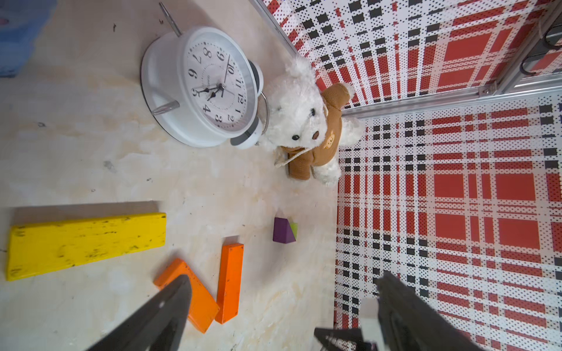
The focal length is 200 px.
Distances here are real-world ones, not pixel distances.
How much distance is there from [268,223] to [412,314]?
0.30 metres

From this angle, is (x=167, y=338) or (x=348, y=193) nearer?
(x=167, y=338)

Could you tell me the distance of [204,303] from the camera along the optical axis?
0.755ft

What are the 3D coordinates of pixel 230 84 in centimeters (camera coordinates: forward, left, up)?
(22.3, 6.0, 9.4)

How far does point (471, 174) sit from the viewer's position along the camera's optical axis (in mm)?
580

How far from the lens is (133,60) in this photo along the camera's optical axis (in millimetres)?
180

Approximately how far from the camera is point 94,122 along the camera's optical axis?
157 millimetres

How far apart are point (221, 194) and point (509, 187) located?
0.75 m

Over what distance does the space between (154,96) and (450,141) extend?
0.77 meters

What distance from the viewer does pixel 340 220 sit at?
2.468ft

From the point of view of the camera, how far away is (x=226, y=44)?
0.21 metres

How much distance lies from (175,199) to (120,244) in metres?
0.06

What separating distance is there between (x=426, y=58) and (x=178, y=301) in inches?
25.62

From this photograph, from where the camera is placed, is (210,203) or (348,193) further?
(348,193)

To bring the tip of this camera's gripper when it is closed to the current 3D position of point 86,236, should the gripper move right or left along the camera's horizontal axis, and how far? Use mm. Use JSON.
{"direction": "left", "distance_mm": 143}

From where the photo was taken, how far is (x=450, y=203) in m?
0.59

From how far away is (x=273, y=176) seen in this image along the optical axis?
37.2cm

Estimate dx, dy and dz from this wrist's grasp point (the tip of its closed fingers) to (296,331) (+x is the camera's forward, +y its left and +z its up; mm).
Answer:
(352, -30, -284)

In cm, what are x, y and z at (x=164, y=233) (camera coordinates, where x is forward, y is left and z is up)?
(18.9, 11.4, -5.4)

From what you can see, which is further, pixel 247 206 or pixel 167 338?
pixel 247 206

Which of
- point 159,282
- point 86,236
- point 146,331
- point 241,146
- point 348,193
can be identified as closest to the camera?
point 146,331

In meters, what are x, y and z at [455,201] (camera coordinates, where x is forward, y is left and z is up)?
(0.590, -0.514, -0.078)

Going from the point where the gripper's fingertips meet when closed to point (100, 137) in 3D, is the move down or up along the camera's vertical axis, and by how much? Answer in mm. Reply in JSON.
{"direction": "up", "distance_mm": 78}

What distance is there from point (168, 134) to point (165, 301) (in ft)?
0.56

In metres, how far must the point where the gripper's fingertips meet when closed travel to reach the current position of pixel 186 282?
0.05

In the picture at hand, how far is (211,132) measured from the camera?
0.20 m

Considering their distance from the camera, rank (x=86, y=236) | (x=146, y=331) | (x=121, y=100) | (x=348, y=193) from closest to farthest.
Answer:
(x=146, y=331) < (x=86, y=236) < (x=121, y=100) < (x=348, y=193)
